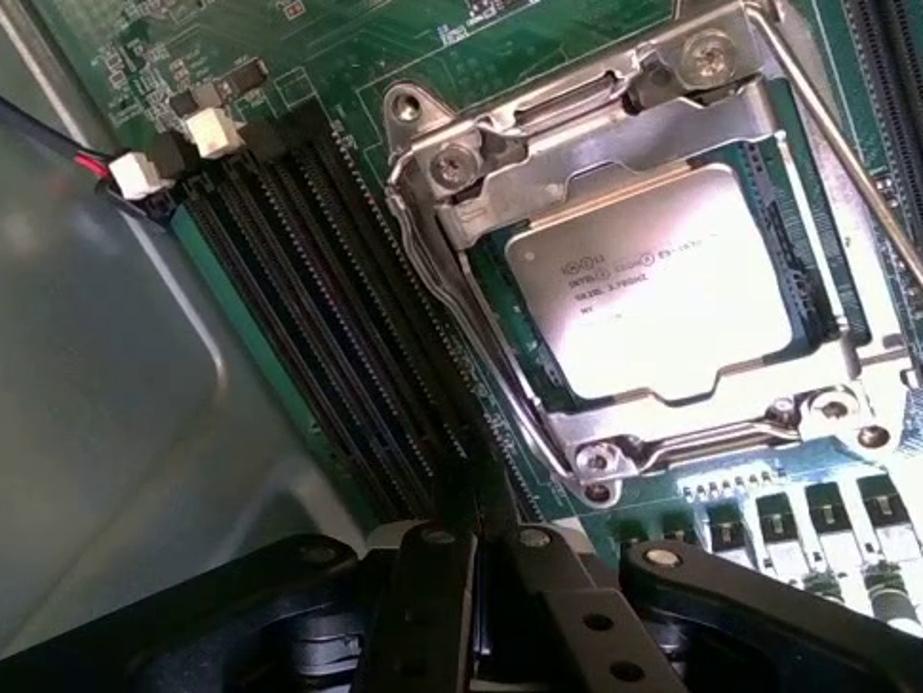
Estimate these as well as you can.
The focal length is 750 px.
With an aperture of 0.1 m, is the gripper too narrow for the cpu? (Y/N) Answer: N
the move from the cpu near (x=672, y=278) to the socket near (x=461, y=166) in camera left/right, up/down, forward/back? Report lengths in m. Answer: left 0.038, up 0.021, forward 0.004
